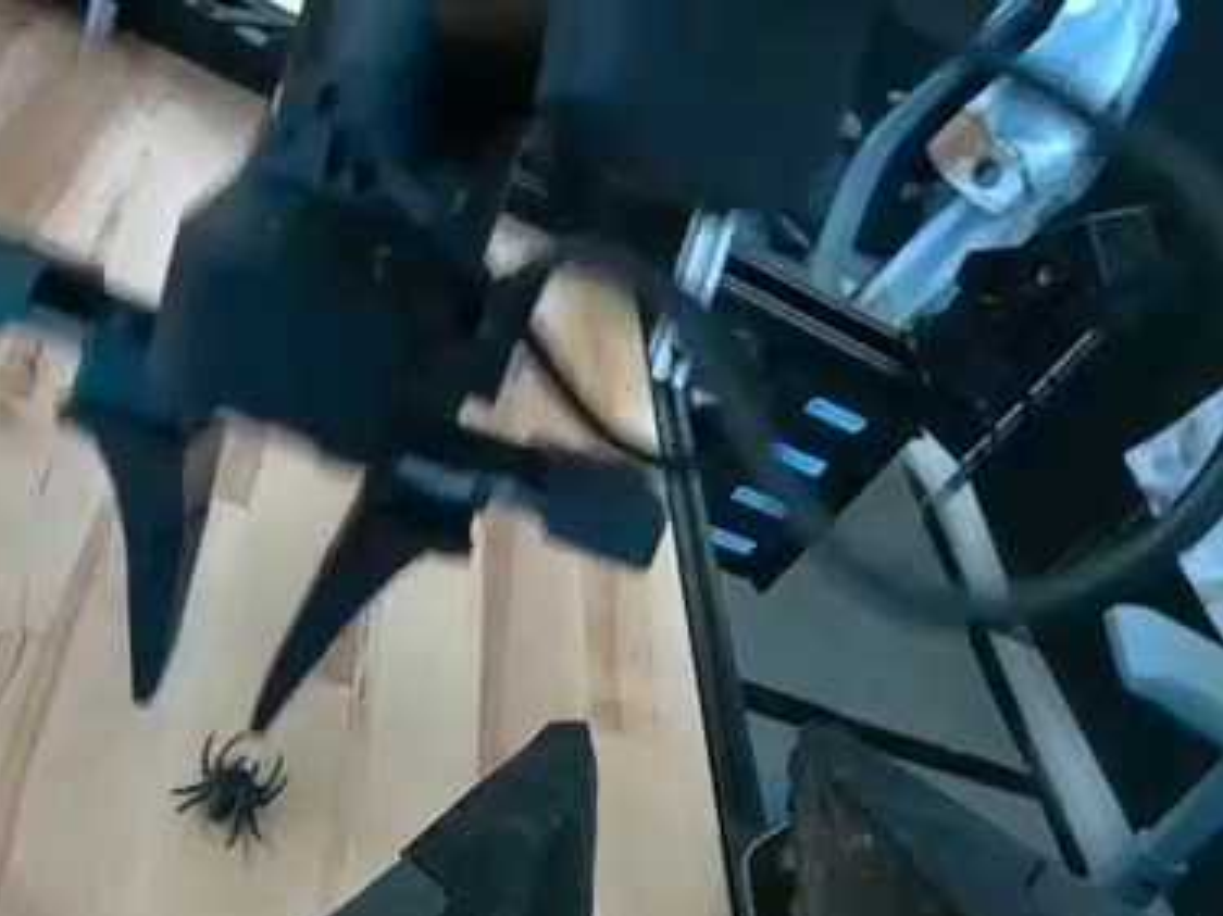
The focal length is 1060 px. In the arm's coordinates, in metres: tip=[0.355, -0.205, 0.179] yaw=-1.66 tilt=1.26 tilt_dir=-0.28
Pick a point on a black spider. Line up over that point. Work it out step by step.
Black spider: pixel (233, 793)
Going straight down, the gripper lands: below the picture
Error right in the picture ≈ -0.024 m
Error up in the picture ≈ 0.116 m
Picture right, in the arm's axes = (cos(yaw), sin(yaw)) = (cos(-1.66), sin(-1.66)) = (-0.089, -0.996)
Picture up, in the arm's axes = (-sin(yaw), cos(yaw)) = (0.996, -0.089)
Move = error right × picture right + error up × picture up = -0.024 × (-0.089, -0.996) + 0.116 × (0.996, -0.089) = (0.118, 0.014) m
New position = tip + move = (0.355, -0.205) + (0.118, 0.014) = (0.473, -0.191) m
Distance to move = √(0.118² + 0.014²) = 0.119 m
Lined up before the move (within 0.02 m)? 0.119 ≥ 0.02, so no
